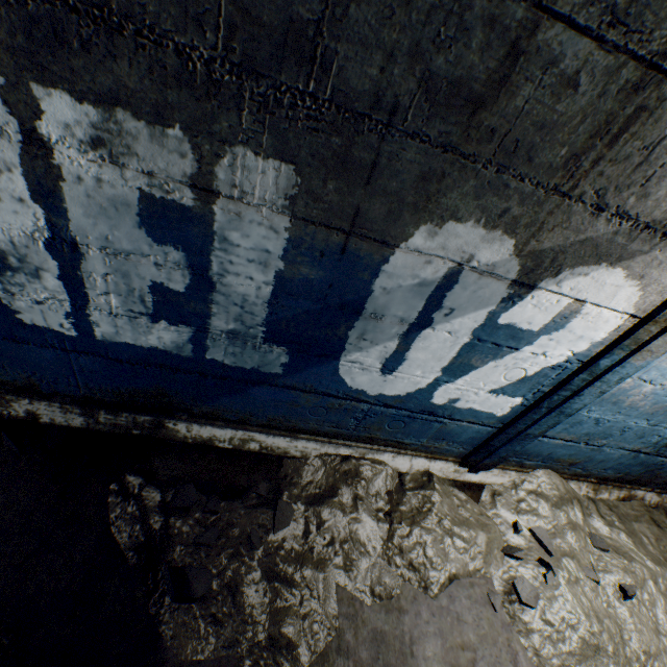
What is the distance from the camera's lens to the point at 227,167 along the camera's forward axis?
1028 millimetres

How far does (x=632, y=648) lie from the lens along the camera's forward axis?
1.97 meters

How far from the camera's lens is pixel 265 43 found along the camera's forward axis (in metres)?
0.83

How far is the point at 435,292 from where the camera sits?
1366 mm

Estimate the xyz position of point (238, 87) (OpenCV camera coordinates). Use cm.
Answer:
(-25, -66, 89)

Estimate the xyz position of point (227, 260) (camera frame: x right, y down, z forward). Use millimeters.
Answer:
(-399, -277, 1258)

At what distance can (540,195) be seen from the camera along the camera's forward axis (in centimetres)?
109

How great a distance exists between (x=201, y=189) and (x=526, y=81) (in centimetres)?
97

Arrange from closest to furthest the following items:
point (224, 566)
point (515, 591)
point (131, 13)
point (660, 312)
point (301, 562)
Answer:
point (131, 13) → point (660, 312) → point (224, 566) → point (301, 562) → point (515, 591)

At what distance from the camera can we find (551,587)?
2004 mm

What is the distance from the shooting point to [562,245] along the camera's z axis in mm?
1218

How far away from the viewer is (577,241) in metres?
1.21

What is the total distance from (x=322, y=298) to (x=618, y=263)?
114 cm

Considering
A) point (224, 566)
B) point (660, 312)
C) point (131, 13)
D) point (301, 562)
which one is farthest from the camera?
point (301, 562)

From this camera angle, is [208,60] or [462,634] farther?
[462,634]

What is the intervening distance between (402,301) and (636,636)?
8.39 ft

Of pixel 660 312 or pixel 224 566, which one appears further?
pixel 224 566

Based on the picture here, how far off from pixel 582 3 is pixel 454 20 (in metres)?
0.28

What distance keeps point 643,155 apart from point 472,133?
533 millimetres

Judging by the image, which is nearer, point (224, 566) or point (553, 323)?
point (553, 323)

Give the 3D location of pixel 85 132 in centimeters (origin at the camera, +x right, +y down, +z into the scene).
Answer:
(-71, -58, 96)

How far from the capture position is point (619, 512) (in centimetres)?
269

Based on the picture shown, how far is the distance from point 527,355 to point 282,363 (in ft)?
3.97
